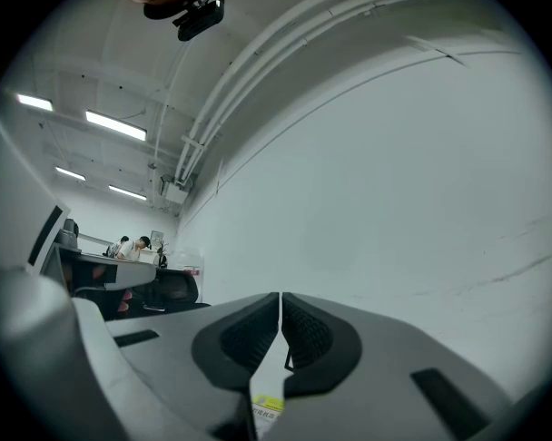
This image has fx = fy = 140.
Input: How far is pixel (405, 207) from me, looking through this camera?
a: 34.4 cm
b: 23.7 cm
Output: a
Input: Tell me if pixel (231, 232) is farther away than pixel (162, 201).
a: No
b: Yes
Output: a
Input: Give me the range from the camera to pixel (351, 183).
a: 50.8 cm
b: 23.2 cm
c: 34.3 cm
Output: a
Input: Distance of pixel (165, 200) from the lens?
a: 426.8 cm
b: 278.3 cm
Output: a
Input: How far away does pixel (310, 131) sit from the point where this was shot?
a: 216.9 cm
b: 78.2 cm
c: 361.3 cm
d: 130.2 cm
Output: b
